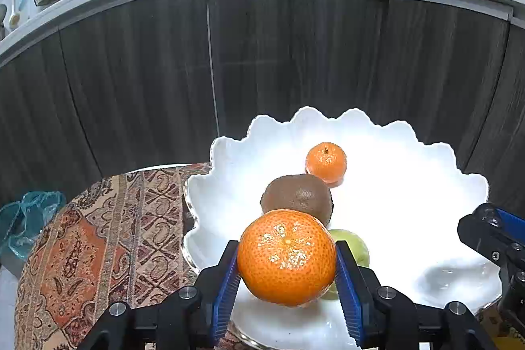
(1) Does the white scalloped bowl located at (404, 194) come after or before the image centre in a left-to-right scan? Format: JSON
Solution: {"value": "after"}
(2) To get the white scalloped bowl located at (404, 194) out of the picture by the longest sideways route, do I slide it right or left? Format: JSON
Solution: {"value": "left"}
